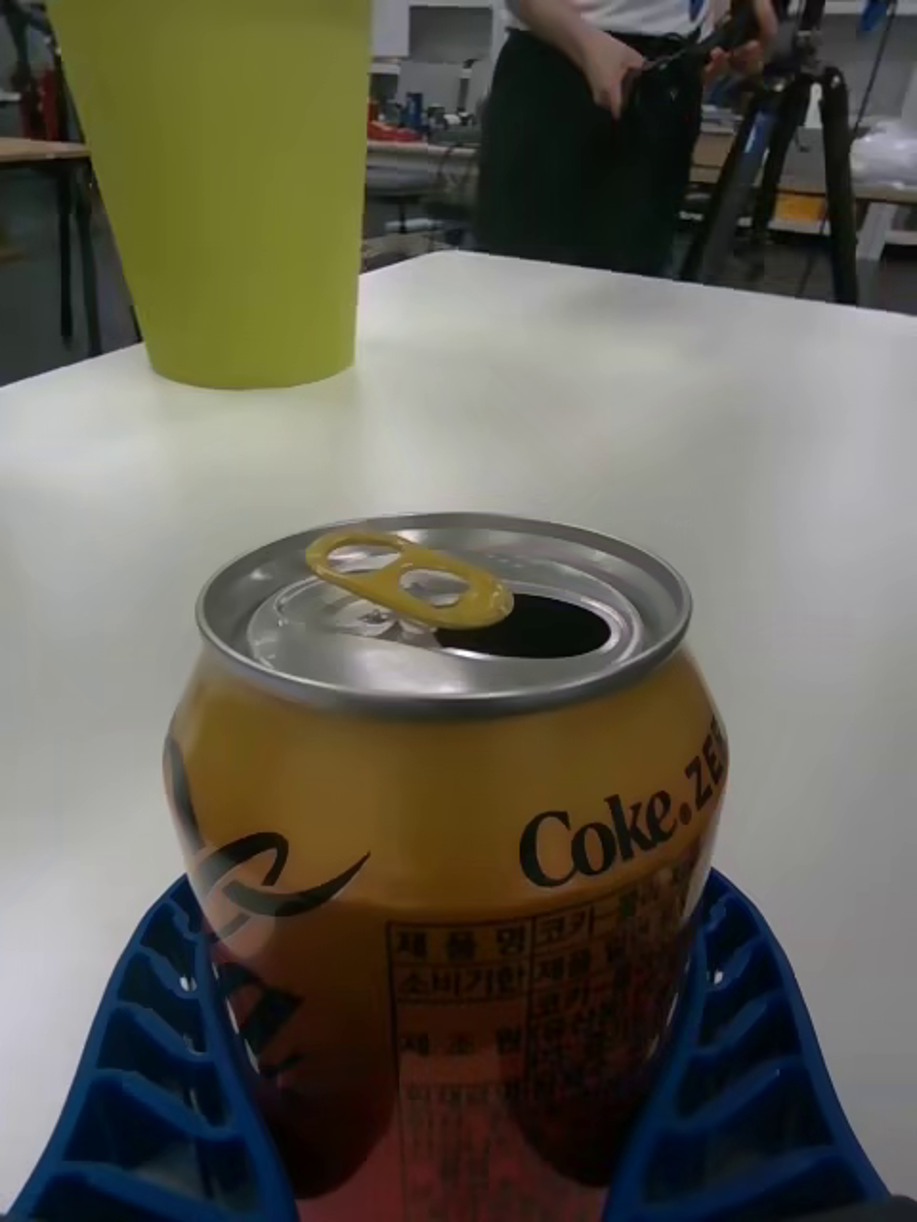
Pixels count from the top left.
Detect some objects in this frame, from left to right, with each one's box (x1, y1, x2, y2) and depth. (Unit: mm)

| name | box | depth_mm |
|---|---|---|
| yellow-green plastic cup | [50, 0, 371, 390] | 436 |
| black tripod | [680, 0, 858, 306] | 1262 |

